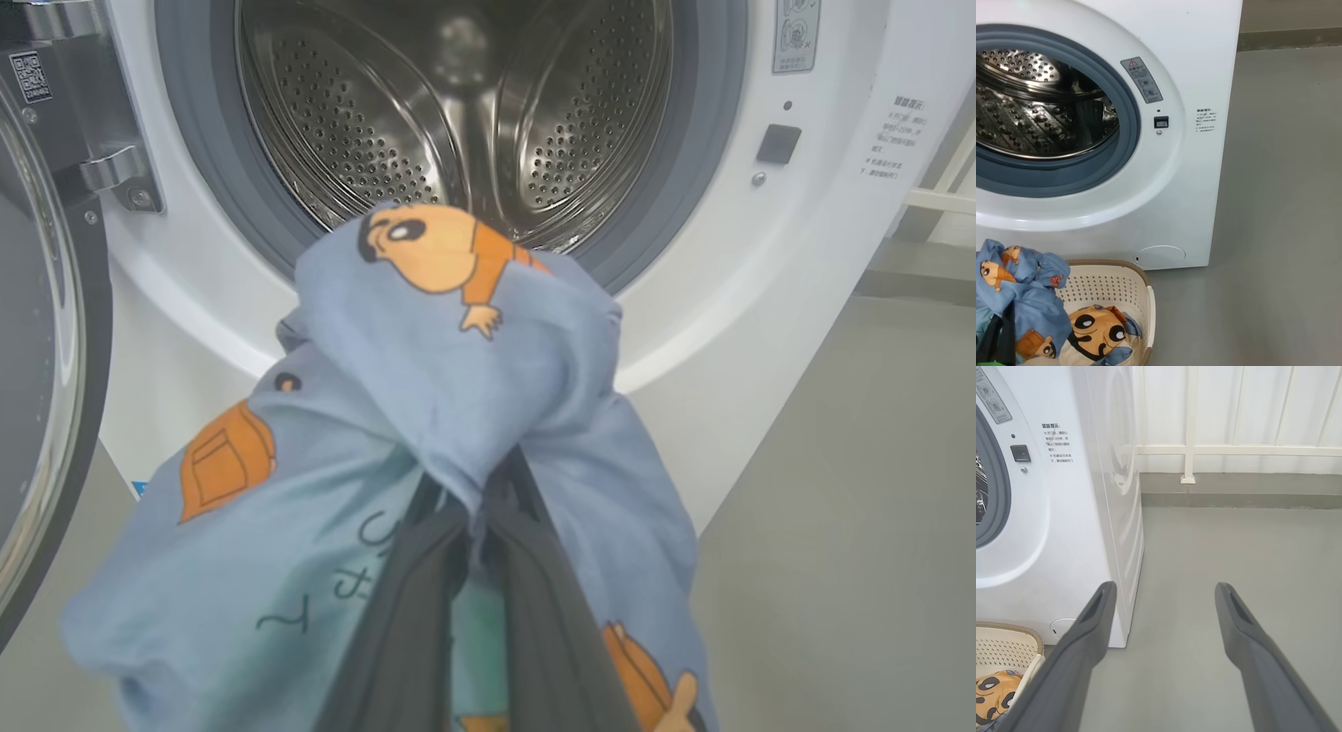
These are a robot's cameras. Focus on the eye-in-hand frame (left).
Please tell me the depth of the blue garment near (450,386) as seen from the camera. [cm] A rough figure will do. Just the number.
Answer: 9
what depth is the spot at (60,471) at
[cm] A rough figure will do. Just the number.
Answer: 18
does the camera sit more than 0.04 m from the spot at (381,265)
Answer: Yes
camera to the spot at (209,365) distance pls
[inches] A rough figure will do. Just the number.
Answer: 15
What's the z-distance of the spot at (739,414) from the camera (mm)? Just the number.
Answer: 428
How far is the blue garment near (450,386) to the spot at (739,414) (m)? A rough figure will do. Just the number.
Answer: 0.41
